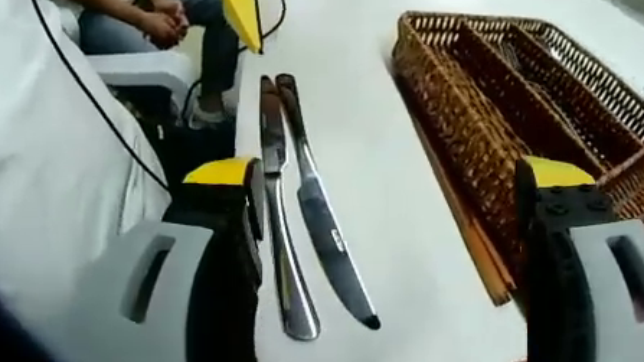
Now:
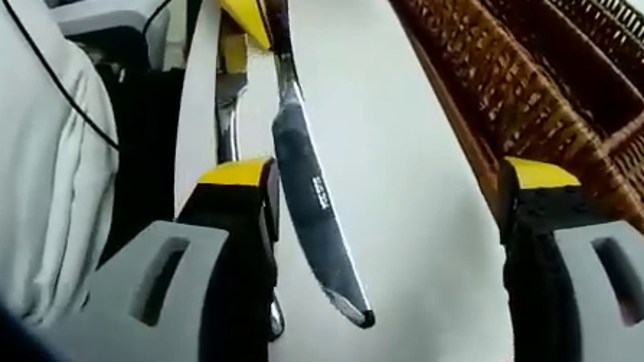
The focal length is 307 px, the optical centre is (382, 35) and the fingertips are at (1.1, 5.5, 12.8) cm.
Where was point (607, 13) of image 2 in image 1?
[587, 84]
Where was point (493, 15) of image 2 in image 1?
[481, 101]
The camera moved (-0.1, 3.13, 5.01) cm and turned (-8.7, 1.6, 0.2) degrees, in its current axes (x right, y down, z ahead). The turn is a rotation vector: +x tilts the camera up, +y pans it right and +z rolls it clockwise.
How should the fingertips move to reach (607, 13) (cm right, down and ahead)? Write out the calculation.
Same point in image 1: (587, 84)
Lens distortion: too large to triangulate
Depth by eye ≈ 22.6 cm
Right of the camera ≈ 20.7 cm
Down from the camera ≈ -2.0 cm
Offset = (right, down, depth) − fingertips = (20.7, -2.0, 22.6) − (1.1, 5.5, 12.8) = (19.6, -7.5, 9.8) cm
Between the fingers? no
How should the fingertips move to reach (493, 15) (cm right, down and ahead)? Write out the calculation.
Same point in image 1: (481, 101)
Lens distortion: too large to triangulate
Depth by eye ≈ 26.0 cm
Right of the camera ≈ 9.9 cm
Down from the camera ≈ -1.8 cm
Offset = (right, down, depth) − fingertips = (9.9, -1.8, 26.0) − (1.1, 5.5, 12.8) = (8.8, -7.3, 13.2) cm
Between the fingers? no
